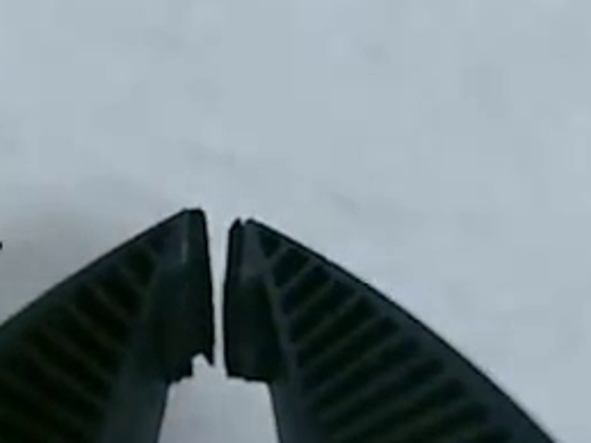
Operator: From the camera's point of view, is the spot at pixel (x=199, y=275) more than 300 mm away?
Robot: No.
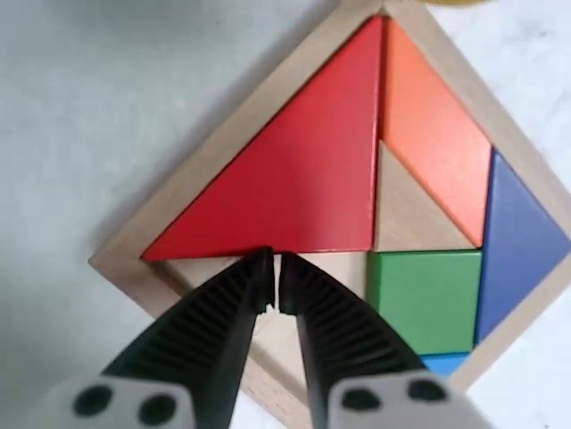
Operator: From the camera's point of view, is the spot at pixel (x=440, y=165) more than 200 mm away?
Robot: No.
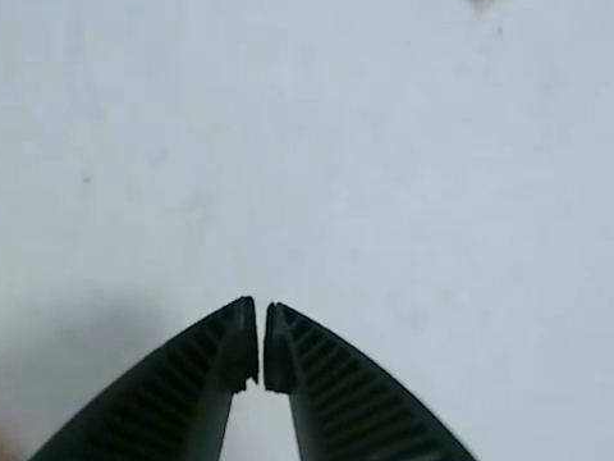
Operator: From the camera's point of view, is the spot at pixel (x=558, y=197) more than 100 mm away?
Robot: Yes.
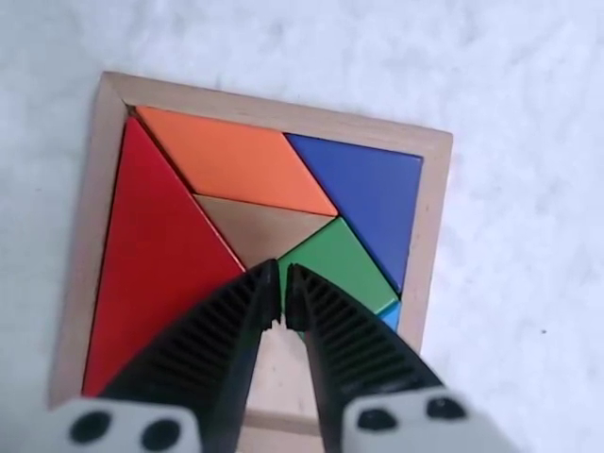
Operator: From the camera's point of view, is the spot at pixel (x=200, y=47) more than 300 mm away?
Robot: No.
